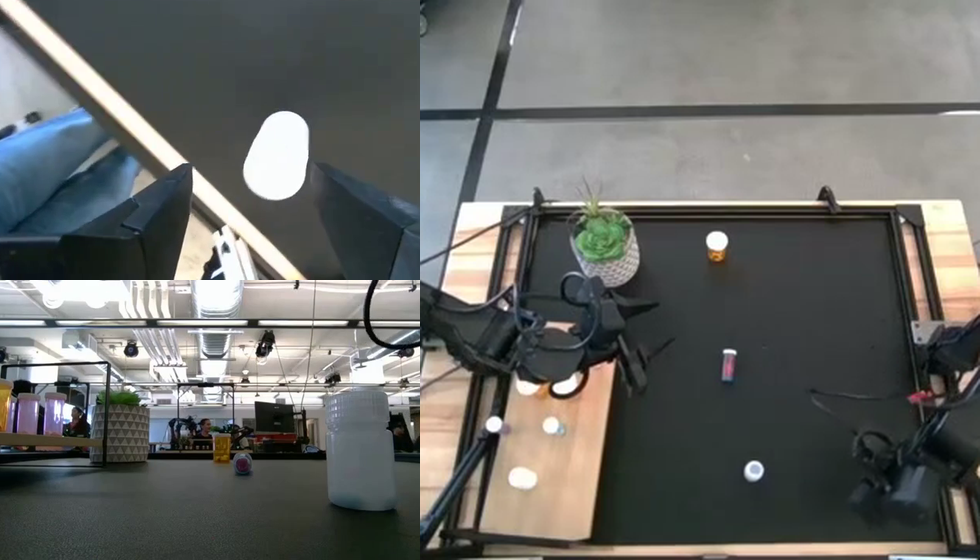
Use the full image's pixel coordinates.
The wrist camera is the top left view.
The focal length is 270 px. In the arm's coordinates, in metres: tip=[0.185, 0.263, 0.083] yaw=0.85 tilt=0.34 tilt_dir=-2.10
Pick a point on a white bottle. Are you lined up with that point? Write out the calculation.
White bottle: at (277, 157)
Going straight down, the gripper lands at: (275, 140)
Offset right in the picture ≈ 0.003 m
Offset up in the picture ≈ -0.004 m
Picture right, in the arm's axes = (cos(yaw), sin(yaw)) = (cos(0.85), sin(0.85)) = (0.660, 0.751)
Picture up, in the arm's axes = (-sin(yaw), cos(yaw)) = (-0.751, 0.660)
Move = offset right · picture right + offset up · picture up = 0.003 · (0.660, 0.751) + (-0.004) · (-0.751, 0.660) = (0.005, 0.000) m
Goal = tip + move = (0.185, 0.263) + (0.005, 0.000) = (0.190, 0.263) m
Length of the move = √(0.005² + 0.000²) = 0.005 m
Lined up (within 0.02 m)? 0.005 < 0.02, so yes
